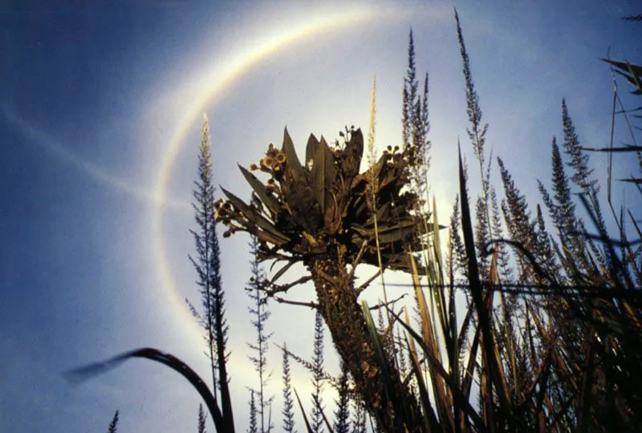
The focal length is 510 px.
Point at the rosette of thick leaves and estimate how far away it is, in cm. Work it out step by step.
Pixel: (328, 204)
Endpoints: (219, 200), (426, 216)
Apparent size = sqrt((426 - 219)^2 + (216 - 200)^2) = 208 px
Real size ≈ 71.2 cm
Depth = focal length * real size / apparent size = 510 * 71.2 / 208 = 174.6 cm
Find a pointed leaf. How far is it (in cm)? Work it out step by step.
Pixel: (255, 216)
Endpoints: (221, 189), (288, 241)
Apparent size = sqrt((288 - 221)^2 + (241 - 189)^2) = 85 px
Real size ≈ 30.7 cm
Depth = focal length * real size / apparent size = 510 * 30.7 / 85 = 184.2 cm
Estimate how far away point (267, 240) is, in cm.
180.6
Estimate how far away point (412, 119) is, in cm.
99.6
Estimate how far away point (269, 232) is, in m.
1.82
